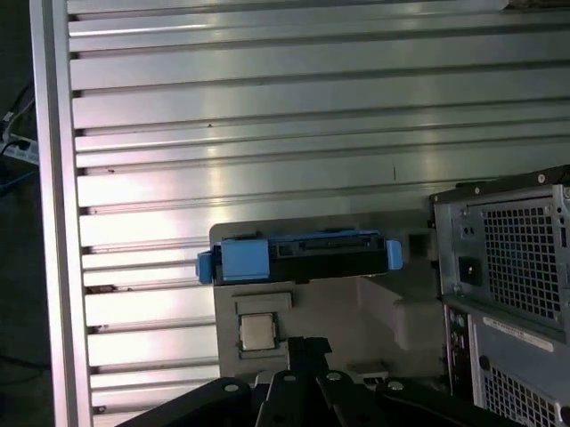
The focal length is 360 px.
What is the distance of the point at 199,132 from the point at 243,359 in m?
0.231

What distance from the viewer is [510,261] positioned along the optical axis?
26.4 centimetres

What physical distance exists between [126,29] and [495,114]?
0.395m

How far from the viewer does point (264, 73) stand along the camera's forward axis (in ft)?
1.192

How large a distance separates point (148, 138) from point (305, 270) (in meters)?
0.245

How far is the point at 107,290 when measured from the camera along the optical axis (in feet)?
1.170

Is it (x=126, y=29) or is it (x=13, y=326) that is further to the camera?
(x=13, y=326)

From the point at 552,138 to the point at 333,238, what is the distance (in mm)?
321

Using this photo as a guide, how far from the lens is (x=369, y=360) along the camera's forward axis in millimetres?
348

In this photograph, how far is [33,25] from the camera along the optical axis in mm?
355

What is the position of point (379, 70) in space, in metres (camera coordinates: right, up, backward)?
(0.101, 0.154, -0.367)

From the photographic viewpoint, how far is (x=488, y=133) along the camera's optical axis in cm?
36.8

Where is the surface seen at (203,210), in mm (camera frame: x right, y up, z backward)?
(-80, 7, -358)

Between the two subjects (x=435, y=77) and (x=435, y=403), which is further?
(x=435, y=77)

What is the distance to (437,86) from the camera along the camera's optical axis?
1.207 feet

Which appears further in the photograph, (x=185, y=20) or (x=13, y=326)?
(x=13, y=326)

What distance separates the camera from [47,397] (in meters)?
1.159

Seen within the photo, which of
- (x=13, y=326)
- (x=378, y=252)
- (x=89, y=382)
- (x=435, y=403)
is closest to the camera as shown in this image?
(x=435, y=403)

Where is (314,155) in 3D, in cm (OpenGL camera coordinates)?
(3.3, 6.4, -36.4)

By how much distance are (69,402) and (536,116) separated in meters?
0.564

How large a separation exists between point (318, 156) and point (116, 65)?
228mm

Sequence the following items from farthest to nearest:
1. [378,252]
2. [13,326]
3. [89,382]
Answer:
1. [13,326]
2. [89,382]
3. [378,252]

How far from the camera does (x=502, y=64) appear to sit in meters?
0.371
